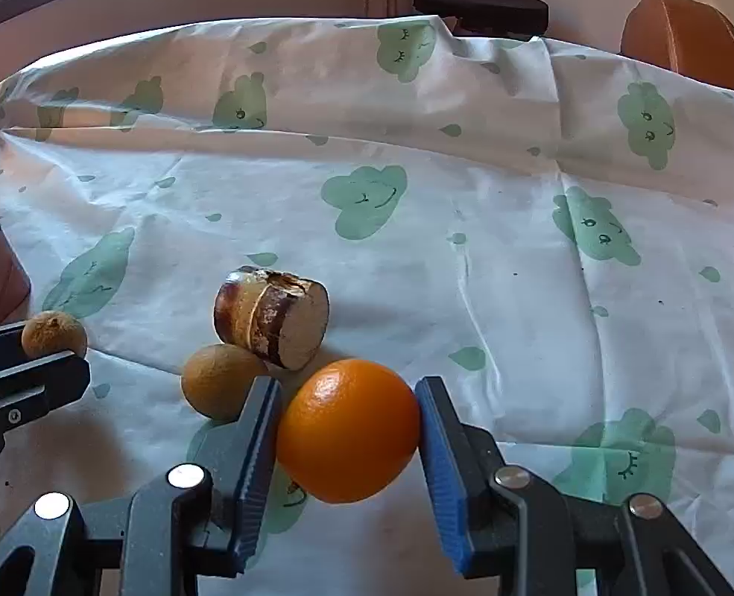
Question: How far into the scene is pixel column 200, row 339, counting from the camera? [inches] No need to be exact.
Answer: 7 in or so.

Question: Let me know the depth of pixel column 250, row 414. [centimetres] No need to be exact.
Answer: Estimated at 10 cm.

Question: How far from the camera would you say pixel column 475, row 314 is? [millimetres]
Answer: That's 181 mm.

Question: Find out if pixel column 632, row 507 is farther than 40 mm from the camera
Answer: yes

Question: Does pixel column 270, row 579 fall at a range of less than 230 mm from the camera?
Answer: yes

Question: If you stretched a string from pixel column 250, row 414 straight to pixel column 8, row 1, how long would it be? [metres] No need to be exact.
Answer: I get 1.28 m.

